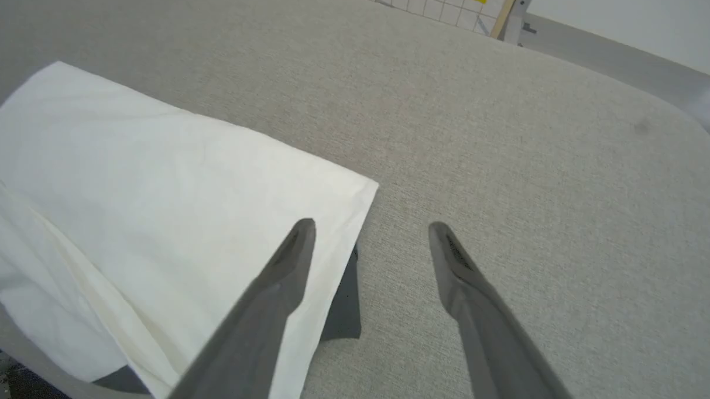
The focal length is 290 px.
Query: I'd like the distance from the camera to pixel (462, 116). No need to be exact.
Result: Around 11in.
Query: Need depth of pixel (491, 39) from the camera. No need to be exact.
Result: I'd say 14in.
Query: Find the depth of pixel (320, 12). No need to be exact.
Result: Depth: 14in.
